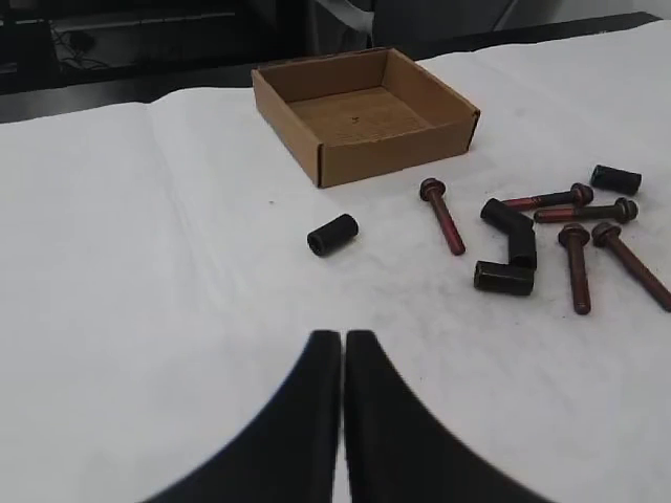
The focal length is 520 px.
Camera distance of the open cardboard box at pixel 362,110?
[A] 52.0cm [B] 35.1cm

[A]

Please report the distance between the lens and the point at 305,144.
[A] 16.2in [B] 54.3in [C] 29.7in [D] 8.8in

[A]

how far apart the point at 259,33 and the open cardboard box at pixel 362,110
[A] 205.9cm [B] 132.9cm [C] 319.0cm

[A]

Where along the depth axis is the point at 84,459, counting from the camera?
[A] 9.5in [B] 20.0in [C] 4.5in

[A]

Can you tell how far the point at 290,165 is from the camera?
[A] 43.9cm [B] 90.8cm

[A]

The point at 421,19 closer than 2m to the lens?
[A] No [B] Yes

[B]

